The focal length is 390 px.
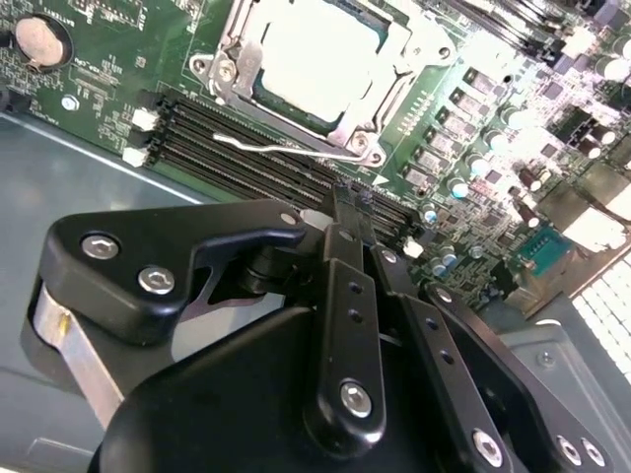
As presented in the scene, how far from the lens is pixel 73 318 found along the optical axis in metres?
0.069

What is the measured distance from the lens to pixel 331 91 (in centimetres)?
17.4

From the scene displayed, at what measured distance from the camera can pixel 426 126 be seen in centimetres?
18.8

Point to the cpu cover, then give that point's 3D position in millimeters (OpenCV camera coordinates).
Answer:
[334, 120], at (10, -54, 184)

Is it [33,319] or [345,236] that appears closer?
[33,319]

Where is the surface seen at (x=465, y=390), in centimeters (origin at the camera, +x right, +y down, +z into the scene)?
(2.9, 3.0, 7.5)

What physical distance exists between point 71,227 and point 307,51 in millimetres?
127

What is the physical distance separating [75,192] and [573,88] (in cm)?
22.8

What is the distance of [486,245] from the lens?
22.3 centimetres

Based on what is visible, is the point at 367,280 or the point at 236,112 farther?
the point at 236,112

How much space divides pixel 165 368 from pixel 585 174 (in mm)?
213

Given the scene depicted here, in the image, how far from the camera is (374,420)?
0.200 ft

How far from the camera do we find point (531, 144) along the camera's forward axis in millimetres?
190

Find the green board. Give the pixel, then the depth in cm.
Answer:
(90, 69), 18.1 cm

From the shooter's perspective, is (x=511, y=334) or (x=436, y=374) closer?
(x=436, y=374)

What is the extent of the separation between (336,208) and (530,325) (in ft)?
0.448

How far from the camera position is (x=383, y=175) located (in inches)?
7.99

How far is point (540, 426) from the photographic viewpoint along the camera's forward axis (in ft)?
0.264

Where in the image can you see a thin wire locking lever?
(286, 149)

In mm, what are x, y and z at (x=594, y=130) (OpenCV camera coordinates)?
(130, -48, 179)
